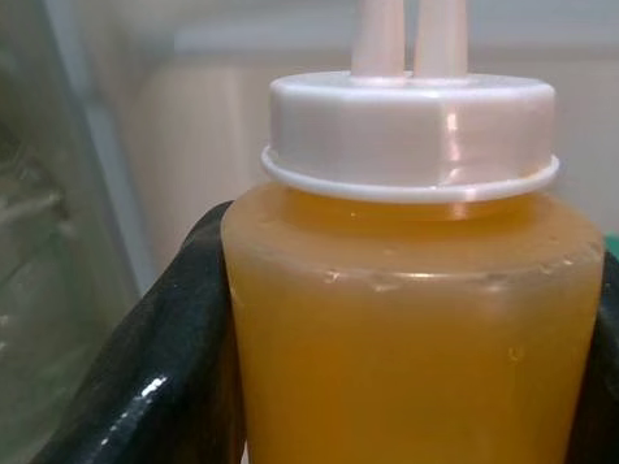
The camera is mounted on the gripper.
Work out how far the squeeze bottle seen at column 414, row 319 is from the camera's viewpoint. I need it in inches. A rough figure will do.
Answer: Its depth is about 2 in.
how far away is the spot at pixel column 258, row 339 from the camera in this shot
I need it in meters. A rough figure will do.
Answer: Close to 0.06 m.
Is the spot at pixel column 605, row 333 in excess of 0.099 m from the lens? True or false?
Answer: False
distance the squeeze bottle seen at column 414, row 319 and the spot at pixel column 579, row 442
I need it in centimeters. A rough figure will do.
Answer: ~3 cm
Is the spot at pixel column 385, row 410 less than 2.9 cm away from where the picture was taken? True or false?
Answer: False
